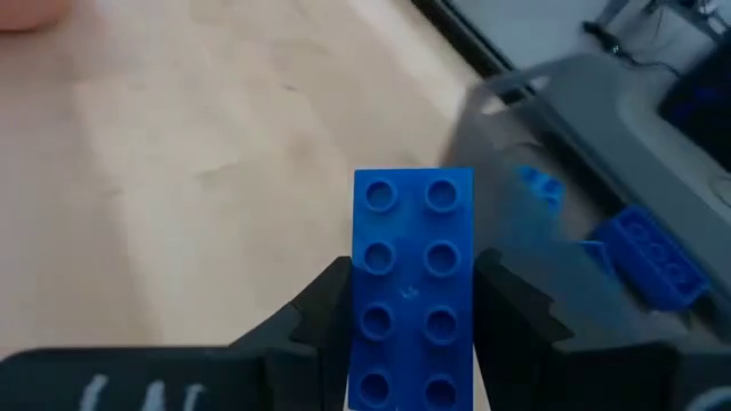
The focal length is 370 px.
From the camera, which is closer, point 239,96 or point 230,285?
point 230,285

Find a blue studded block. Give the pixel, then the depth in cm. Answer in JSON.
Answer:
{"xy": [411, 246], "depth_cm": 9.5}

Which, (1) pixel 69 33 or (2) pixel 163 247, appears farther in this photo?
(1) pixel 69 33

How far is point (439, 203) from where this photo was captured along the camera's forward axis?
0.097 m

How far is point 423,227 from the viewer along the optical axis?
9.6 cm

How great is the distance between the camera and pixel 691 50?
6.741 ft

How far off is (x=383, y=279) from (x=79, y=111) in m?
0.236

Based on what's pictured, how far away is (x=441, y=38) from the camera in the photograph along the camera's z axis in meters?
0.349

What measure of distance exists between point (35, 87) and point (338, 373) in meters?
0.271

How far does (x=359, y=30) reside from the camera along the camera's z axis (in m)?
0.327

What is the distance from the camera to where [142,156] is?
219mm

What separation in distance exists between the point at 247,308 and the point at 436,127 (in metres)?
0.189

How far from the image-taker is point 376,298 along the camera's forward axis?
0.094 metres

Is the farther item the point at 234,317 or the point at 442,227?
the point at 234,317

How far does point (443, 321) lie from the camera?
92 mm

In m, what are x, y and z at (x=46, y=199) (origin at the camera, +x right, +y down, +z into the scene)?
(-0.170, -0.005, 0.195)

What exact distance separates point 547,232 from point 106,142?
24.8cm

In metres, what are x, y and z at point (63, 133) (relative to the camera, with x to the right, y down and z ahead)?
(-0.179, -0.044, 0.216)
